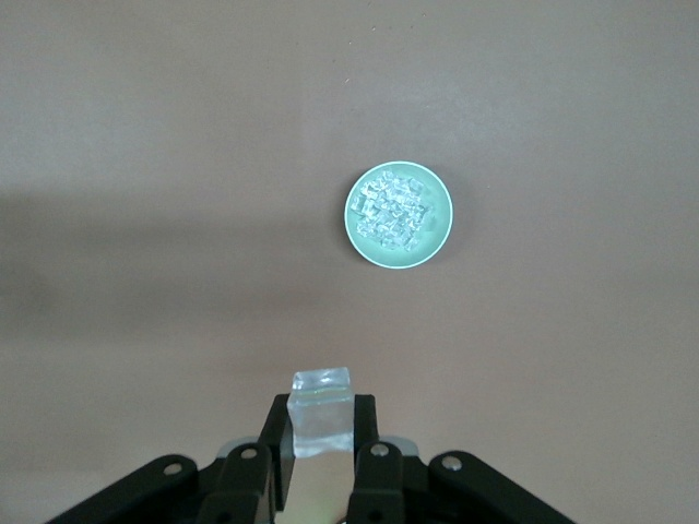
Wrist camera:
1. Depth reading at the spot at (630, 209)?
56.9 centimeters
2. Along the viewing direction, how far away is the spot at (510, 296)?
60.1 centimeters
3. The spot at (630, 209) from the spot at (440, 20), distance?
35.6 centimeters
